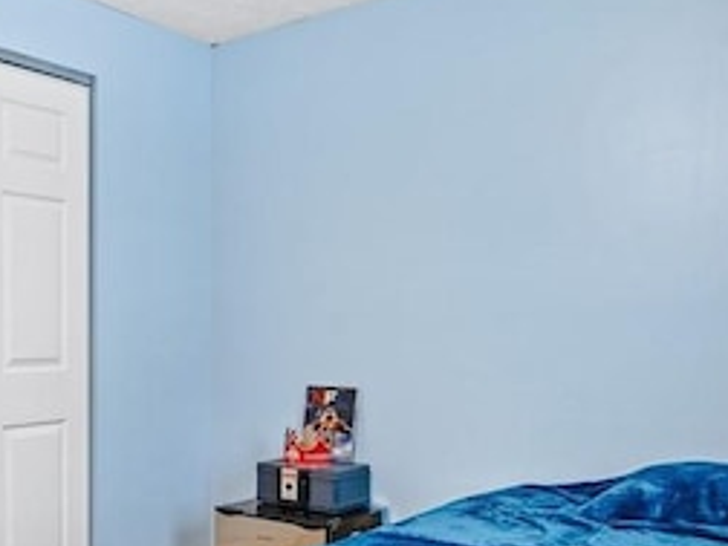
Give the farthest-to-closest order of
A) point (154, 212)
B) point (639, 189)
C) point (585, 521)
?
point (154, 212)
point (639, 189)
point (585, 521)

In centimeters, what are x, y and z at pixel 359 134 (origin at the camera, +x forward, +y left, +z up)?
(350, 4, 50)

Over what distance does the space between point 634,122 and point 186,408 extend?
6.21ft

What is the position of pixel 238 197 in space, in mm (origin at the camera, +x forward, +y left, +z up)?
(3776, 519, 302)

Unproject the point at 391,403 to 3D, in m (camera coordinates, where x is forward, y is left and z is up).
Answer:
(3.37, -0.08, -0.47)

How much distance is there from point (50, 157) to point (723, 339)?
2.15 m

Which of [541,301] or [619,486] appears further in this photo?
[541,301]

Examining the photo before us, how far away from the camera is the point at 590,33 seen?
3.09 metres

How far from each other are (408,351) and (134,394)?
1.03 metres

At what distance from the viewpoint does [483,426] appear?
3188 millimetres

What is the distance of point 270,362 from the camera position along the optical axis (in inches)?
144

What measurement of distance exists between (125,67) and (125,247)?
67 centimetres

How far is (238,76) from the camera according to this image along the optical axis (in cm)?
381

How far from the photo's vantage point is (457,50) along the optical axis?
10.9ft

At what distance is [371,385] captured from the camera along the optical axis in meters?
3.42

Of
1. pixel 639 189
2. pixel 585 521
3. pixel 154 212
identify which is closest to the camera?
pixel 585 521

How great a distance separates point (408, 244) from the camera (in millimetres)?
3377

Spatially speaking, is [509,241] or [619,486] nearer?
[619,486]

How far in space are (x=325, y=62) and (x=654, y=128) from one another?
1.21 meters

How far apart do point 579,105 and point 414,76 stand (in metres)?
0.59

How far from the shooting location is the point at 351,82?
3528mm

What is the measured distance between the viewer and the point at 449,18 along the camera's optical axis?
10.9 feet

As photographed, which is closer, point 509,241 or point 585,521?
point 585,521
